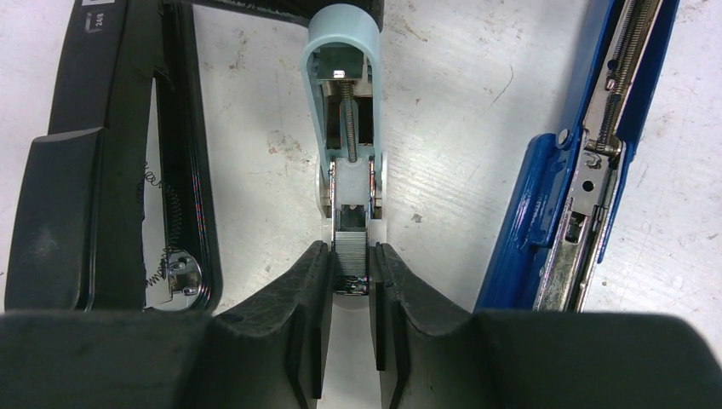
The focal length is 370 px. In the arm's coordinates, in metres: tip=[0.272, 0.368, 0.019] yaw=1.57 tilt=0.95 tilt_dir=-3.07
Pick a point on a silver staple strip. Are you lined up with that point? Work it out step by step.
Silver staple strip: pixel (349, 242)
Where the gripper would land if it went straight down: (350, 249)
Offset right in the image ≈ 0.001 m
Offset up in the image ≈ 0.003 m
Image right, in the arm's axes = (cos(yaw), sin(yaw)) = (cos(1.57), sin(1.57)) = (0.001, 1.000)
Image up, in the arm's axes = (-sin(yaw), cos(yaw)) = (-1.000, 0.001)
Move = offset right × image right + offset up × image up = 0.001 × (0.001, 1.000) + 0.003 × (-1.000, 0.001) = (-0.003, 0.001) m
New position = tip + move = (0.272, 0.368) + (-0.003, 0.001) = (0.269, 0.369) m
Distance to move = √((-0.003)² + 0.001²) = 0.003 m
Lined up (within 0.02 m)? 0.003 < 0.02, so yes
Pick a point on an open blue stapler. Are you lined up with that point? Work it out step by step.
Open blue stapler: pixel (588, 170)
Where the gripper would land if it went straight down: (350, 249)
Offset right in the image ≈ 0.088 m
Offset up in the image ≈ 0.029 m
Image right, in the arm's axes = (cos(yaw), sin(yaw)) = (cos(1.57), sin(1.57)) = (0.001, 1.000)
Image up, in the arm's axes = (-sin(yaw), cos(yaw)) = (-1.000, 0.001)
Move = offset right × image right + offset up × image up = 0.088 × (0.001, 1.000) + 0.029 × (-1.000, 0.001) = (-0.029, 0.088) m
New position = tip + move = (0.272, 0.368) + (-0.029, 0.088) = (0.243, 0.456) m
Distance to move = √((-0.029)² + 0.088²) = 0.093 m
Lined up (within 0.02 m)? 0.093 ≥ 0.02, so no
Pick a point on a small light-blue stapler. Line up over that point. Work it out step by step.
Small light-blue stapler: pixel (342, 51)
Where the gripper would land if it went straight down: (350, 249)
Offset right in the image ≈ 0.004 m
Offset up in the image ≈ 0.058 m
Image right, in the arm's axes = (cos(yaw), sin(yaw)) = (cos(1.57), sin(1.57)) = (0.001, 1.000)
Image up, in the arm's axes = (-sin(yaw), cos(yaw)) = (-1.000, 0.001)
Move = offset right × image right + offset up × image up = 0.004 × (0.001, 1.000) + 0.058 × (-1.000, 0.001) = (-0.058, 0.004) m
New position = tip + move = (0.272, 0.368) + (-0.058, 0.004) = (0.214, 0.372) m
Distance to move = √((-0.058)² + 0.004²) = 0.058 m
Lined up before moving (within 0.02 m)? 0.058 ≥ 0.02, so no
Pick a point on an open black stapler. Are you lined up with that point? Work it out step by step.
Open black stapler: pixel (85, 170)
Where the gripper would land if it went straight down: (350, 249)
Offset right in the image ≈ -0.074 m
Offset up in the image ≈ 0.025 m
Image right, in the arm's axes = (cos(yaw), sin(yaw)) = (cos(1.57), sin(1.57)) = (0.001, 1.000)
Image up, in the arm's axes = (-sin(yaw), cos(yaw)) = (-1.000, 0.001)
Move = offset right × image right + offset up × image up = -0.074 × (0.001, 1.000) + 0.025 × (-1.000, 0.001) = (-0.025, -0.074) m
New position = tip + move = (0.272, 0.368) + (-0.025, -0.074) = (0.247, 0.294) m
Distance to move = √((-0.025)² + (-0.074)²) = 0.078 m
Lined up (within 0.02 m)? 0.078 ≥ 0.02, so no
